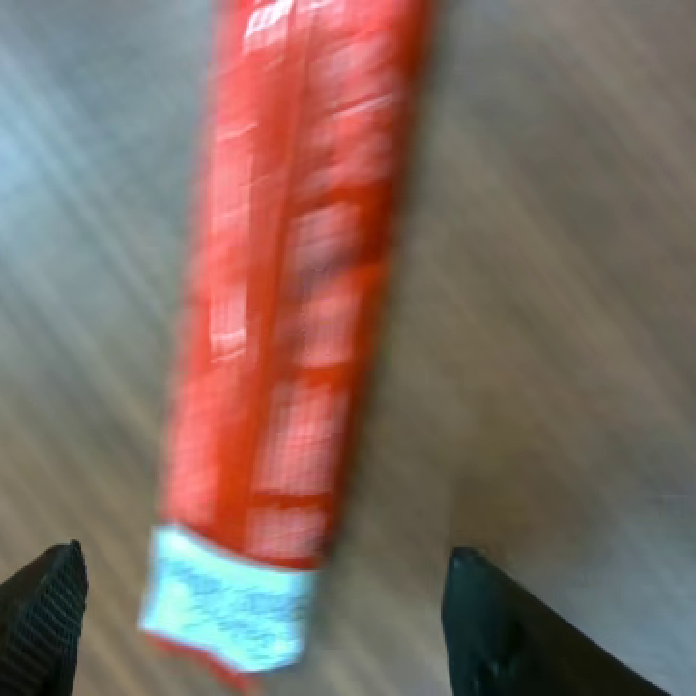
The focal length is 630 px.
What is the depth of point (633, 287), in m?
0.09
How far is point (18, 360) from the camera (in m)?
0.12
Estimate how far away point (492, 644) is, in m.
0.07
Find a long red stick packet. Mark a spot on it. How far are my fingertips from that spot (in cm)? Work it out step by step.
Where the fingertips would meet: pixel (261, 576), depth ≈ 9.5 cm
Long red stick packet: pixel (318, 57), depth ≈ 8.7 cm
Forward = object depth - fingertip depth = 8.7 - 9.5 = -0.8 cm
Right of the fingertips ≈ 0.8 cm
Down from the fingertips ≈ -7.5 cm
Straight-line distance = √(forward² + right² + down²) = √((-0.8)² + 0.8² + (-7.5)²) = 7.6 cm
